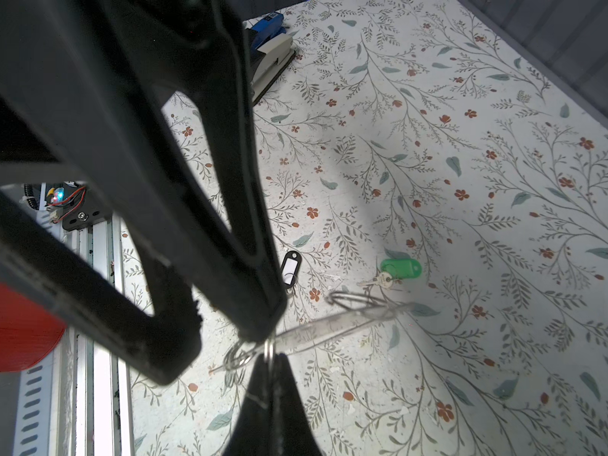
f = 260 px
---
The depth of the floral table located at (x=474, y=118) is 42.5 cm.
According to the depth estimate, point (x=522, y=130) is 41.6 cm from the camera.
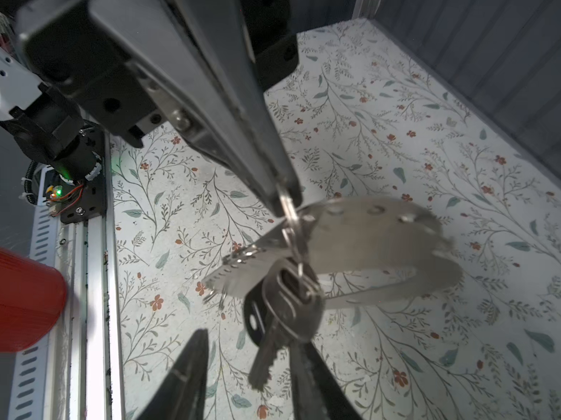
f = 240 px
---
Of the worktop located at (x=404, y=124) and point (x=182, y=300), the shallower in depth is point (x=182, y=300).
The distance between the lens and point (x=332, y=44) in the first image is 49.8 cm.
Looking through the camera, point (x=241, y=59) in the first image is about 6.7 cm away.
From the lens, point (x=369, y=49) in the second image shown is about 62.6 cm away.
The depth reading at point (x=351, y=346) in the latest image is 31.9 cm.
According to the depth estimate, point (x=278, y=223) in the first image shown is 35.4 cm from the camera.
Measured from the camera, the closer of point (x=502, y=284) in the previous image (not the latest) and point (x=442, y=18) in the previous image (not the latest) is point (x=502, y=284) in the previous image (not the latest).
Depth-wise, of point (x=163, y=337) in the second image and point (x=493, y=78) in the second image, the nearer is point (x=163, y=337) in the second image.
